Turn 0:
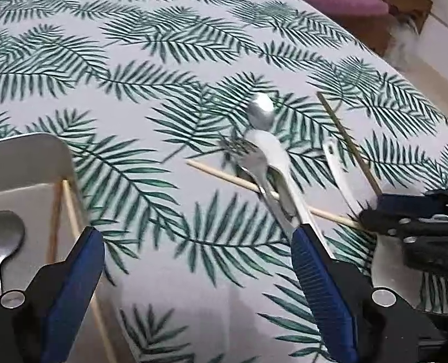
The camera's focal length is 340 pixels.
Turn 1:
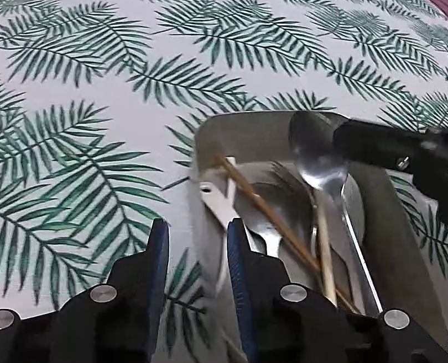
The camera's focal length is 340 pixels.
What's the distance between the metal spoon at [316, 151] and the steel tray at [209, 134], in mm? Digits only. 75
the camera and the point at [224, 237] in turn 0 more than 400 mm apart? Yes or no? No.
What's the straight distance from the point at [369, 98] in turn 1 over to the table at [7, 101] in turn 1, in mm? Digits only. 368
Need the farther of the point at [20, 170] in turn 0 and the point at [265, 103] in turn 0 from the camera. point at [265, 103] in turn 0
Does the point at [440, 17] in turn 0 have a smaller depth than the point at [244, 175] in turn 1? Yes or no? No.
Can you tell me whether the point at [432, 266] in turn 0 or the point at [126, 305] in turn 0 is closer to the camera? point at [432, 266] in turn 0
